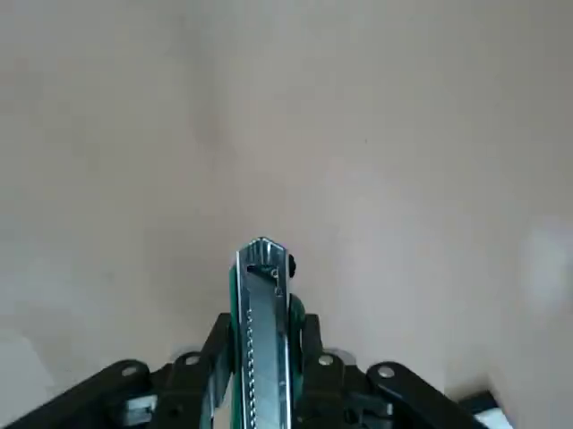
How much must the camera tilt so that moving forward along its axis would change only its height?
21°.

